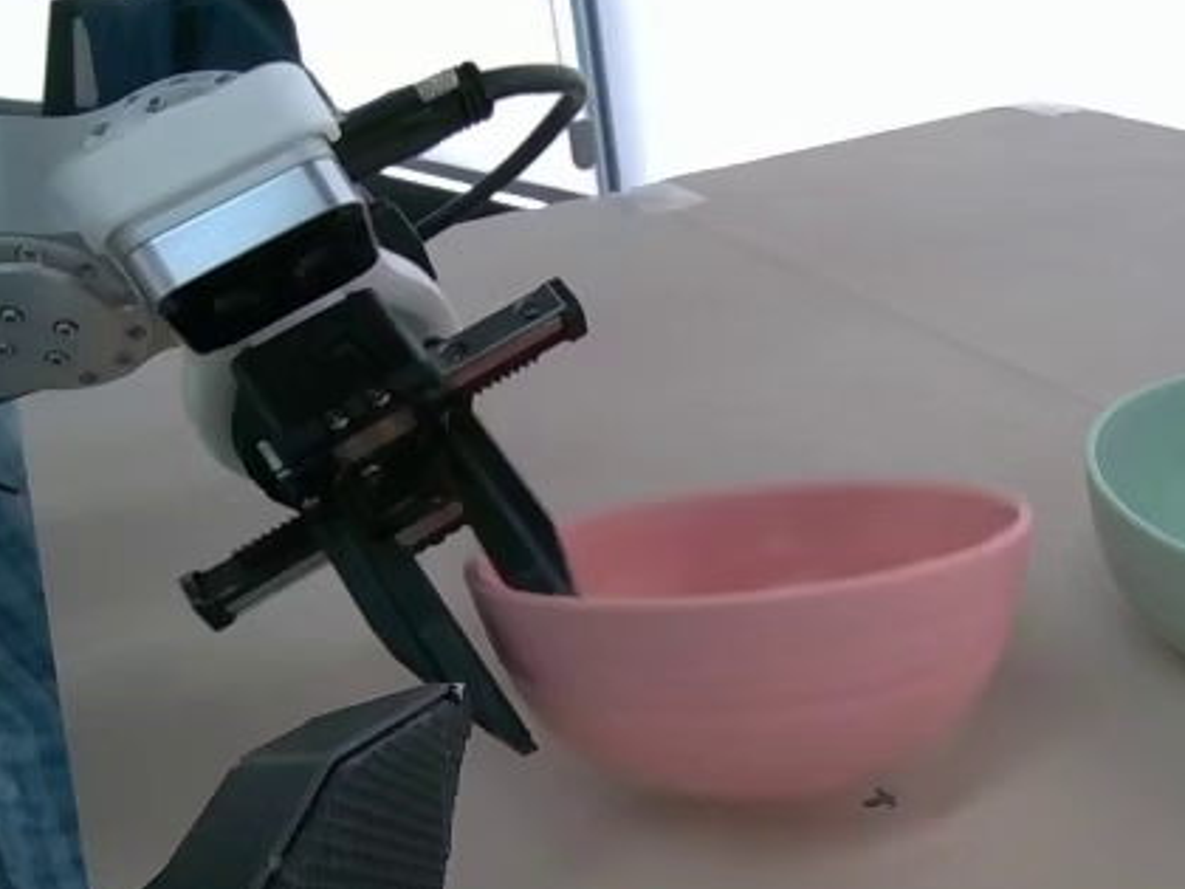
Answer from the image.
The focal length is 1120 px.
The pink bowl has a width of 4 inches.
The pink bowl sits 9 inches from the camera.
